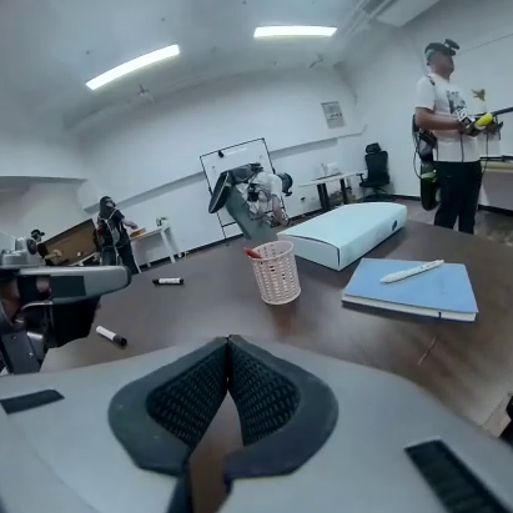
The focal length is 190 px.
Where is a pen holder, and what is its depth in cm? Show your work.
Location: (273, 272)
Opposite edges: (255, 279), (296, 267)
Apparent span = sqrt((296 - 255)^2 + (279 - 267)^2) = 43 px
Physical span ≈ 7.8 cm
Distance = focal length * physical span / apparent span = 190 * 7.8 / 43 = 34.5 cm
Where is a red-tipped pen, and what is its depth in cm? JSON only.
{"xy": [255, 254], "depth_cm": 34.1}
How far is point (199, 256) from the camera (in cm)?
79.7
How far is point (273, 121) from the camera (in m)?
3.132
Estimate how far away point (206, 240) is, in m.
3.662
